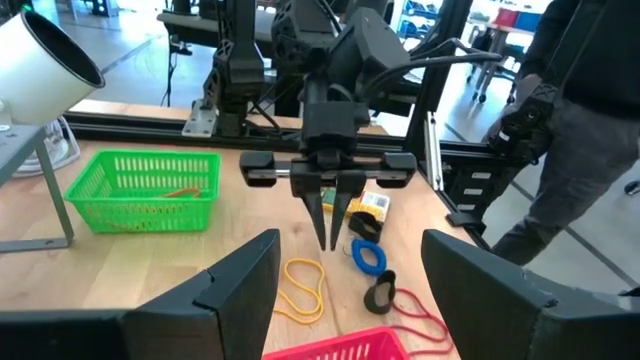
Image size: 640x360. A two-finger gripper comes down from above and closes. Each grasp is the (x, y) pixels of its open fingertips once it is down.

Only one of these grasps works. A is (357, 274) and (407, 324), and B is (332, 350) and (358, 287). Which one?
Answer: A

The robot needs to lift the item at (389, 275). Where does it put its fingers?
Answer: [[364, 281], [402, 311]]

